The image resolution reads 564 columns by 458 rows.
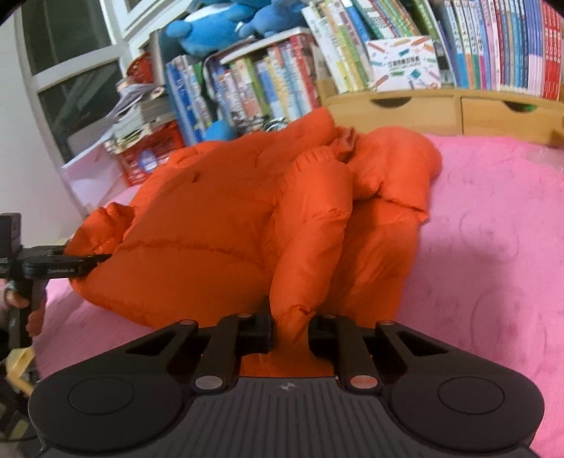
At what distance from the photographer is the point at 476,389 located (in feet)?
0.143

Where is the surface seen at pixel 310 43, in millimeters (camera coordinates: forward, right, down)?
(392, 42, -373)

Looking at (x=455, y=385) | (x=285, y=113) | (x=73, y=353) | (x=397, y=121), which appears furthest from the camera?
(x=285, y=113)

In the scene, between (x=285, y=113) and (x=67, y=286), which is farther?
(x=285, y=113)

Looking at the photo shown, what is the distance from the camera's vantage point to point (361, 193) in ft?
0.702

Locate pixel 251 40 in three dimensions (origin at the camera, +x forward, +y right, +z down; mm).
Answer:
(426, -76, -417)

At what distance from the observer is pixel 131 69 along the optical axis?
51.1 centimetres

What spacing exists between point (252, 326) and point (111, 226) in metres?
0.313

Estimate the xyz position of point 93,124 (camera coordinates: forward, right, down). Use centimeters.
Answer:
(65.3, -66.3, -40.2)

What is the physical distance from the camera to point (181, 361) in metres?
0.068

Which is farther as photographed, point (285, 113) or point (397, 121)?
point (285, 113)

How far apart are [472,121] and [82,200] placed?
1.012 m

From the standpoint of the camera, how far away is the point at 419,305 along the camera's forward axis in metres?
0.157

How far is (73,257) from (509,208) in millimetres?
486

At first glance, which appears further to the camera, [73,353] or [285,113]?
[285,113]

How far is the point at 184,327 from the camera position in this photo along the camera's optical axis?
82 mm

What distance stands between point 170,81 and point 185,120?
110mm

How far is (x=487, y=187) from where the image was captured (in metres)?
0.232

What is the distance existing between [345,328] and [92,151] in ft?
3.044

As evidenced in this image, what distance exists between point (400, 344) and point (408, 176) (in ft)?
0.601

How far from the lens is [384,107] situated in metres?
0.382

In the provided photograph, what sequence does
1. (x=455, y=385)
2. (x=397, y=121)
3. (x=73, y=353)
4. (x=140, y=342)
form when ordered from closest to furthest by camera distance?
1. (x=455, y=385)
2. (x=140, y=342)
3. (x=73, y=353)
4. (x=397, y=121)

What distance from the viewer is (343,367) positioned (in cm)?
6.2
